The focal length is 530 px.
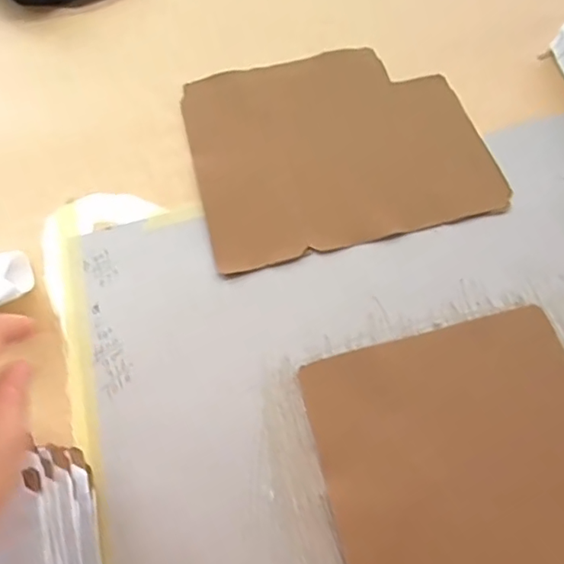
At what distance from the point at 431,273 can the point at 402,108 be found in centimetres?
16.2

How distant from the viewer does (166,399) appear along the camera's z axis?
37.7cm

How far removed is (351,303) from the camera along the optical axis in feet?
1.333

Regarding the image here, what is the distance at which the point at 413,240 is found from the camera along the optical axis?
1.388 feet

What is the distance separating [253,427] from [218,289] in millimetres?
110

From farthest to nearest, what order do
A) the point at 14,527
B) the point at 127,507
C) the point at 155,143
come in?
1. the point at 155,143
2. the point at 127,507
3. the point at 14,527

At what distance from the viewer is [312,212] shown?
433 millimetres

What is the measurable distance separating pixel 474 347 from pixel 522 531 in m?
0.121

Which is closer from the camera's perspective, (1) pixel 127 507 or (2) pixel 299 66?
(1) pixel 127 507

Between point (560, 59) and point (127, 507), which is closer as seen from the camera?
point (127, 507)

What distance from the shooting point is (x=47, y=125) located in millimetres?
490

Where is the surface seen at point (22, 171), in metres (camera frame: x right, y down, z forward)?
(-0.229, -0.097, 0.467)

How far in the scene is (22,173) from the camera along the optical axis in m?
0.466

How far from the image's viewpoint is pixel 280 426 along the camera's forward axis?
36.8 cm

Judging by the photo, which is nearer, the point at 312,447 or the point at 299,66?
the point at 312,447

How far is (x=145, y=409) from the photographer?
1.230 feet

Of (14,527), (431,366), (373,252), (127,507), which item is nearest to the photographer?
(14,527)

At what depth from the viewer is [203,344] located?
39.5 cm

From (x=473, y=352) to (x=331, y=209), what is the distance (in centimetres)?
15.6

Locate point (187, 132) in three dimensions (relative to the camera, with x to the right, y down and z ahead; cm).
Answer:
(-8.5, -13.5, 48.0)

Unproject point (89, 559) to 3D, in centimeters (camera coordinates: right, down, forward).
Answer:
(-11.2, 16.1, 30.7)

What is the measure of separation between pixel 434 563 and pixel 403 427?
0.274ft

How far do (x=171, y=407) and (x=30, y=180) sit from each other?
24.5cm
